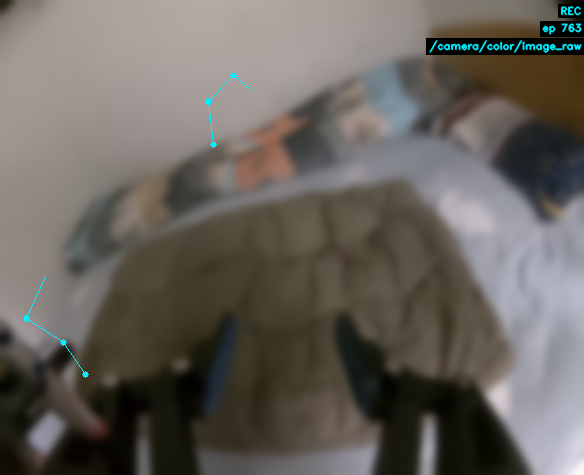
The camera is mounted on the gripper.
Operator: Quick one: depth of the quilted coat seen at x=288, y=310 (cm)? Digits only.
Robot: 20.8
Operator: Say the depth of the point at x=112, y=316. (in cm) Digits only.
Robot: 29.4
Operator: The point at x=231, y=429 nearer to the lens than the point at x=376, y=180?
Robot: Yes.
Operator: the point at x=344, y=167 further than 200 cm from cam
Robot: No.
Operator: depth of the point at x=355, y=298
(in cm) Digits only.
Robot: 20.3
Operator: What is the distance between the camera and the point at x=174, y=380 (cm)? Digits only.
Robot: 6.3
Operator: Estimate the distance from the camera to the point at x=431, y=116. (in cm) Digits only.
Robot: 64.8
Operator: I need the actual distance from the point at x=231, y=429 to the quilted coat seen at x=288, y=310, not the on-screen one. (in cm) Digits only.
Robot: 11.7
